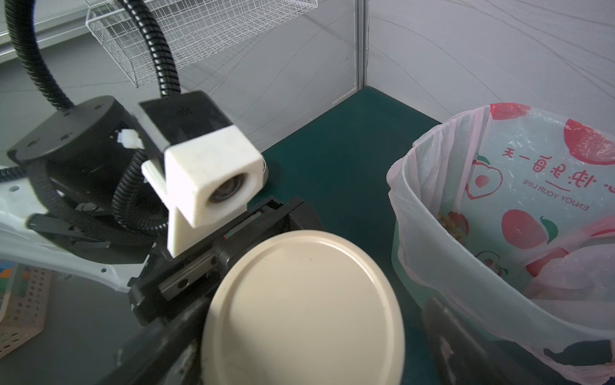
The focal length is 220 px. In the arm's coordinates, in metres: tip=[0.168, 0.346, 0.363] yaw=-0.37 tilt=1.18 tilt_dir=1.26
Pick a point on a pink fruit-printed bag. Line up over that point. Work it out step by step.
Pink fruit-printed bag: at (531, 173)
Where the gripper would land: (316, 310)
Error right in the image ≈ 0.267 m
Error up in the image ≈ 0.178 m
Image right, in the arm's axes = (cos(yaw), sin(yaw)) = (cos(-0.37), sin(-0.37)) = (0.932, -0.362)
Image up, in the arm's axes = (-sin(yaw), cos(yaw)) = (0.362, 0.932)
Move = error right × image right + error up × image up = 0.267 × (0.932, -0.362) + 0.178 × (0.362, 0.932) = (0.313, 0.069) m
New position = tip + move = (0.168, 0.346) + (0.313, 0.069) = (0.481, 0.415) m
Distance to move = √(0.313² + 0.069²) = 0.321 m
Lined up before moving (within 0.02 m)? 0.321 ≥ 0.02, so no
